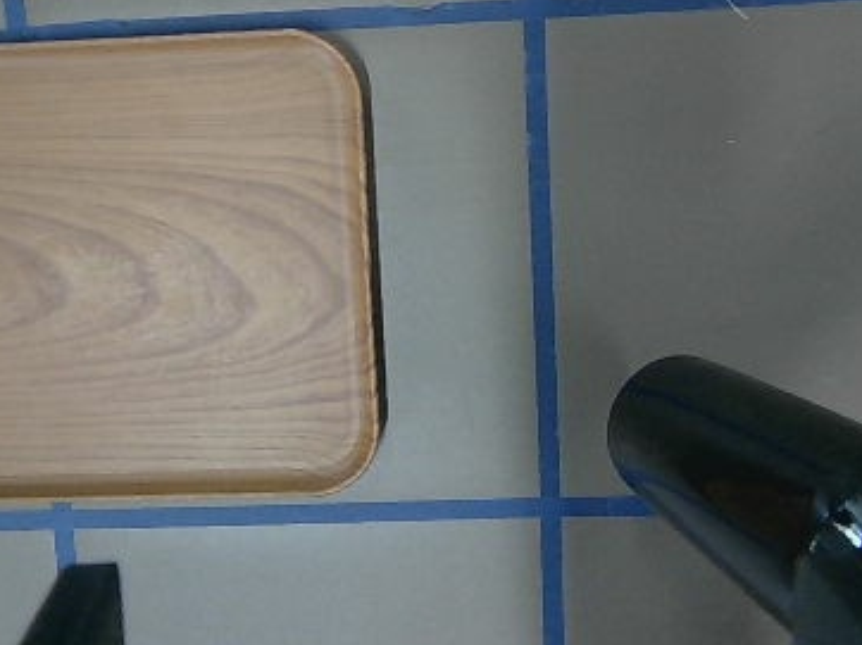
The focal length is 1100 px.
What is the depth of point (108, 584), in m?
0.142
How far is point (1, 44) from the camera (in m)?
0.525
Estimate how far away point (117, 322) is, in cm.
53.7
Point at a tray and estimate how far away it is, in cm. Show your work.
Pixel: (65, 270)
Edge pixels: (38, 45), (61, 495)
Size in pixels = √((61 − 38)² + (495 − 45)²) = 451 px
Real size ≈ 22.2 cm
Depth = focal length × real size ÷ size in pixels = 1100 × 22.2 ÷ 451 = 54.1 cm
